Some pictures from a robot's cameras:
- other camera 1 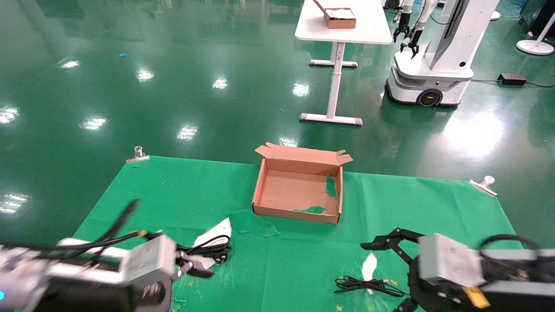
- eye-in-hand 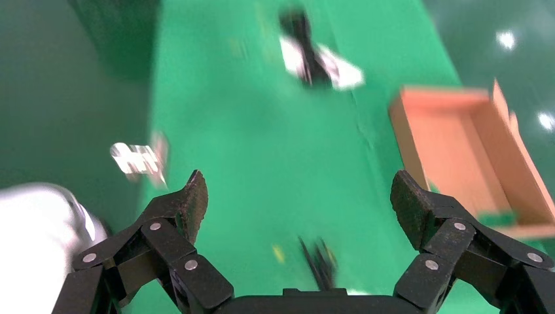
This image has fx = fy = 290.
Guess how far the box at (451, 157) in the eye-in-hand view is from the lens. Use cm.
48 centimeters

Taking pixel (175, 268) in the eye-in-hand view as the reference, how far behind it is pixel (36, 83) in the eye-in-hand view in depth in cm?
34 centimeters

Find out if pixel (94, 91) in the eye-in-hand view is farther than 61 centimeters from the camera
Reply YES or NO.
NO

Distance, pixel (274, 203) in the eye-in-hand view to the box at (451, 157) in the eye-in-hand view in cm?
32 centimeters

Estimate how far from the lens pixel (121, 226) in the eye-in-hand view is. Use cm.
35 centimeters

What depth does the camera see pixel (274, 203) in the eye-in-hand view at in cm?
39 centimeters

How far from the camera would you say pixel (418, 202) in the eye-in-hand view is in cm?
12 centimeters

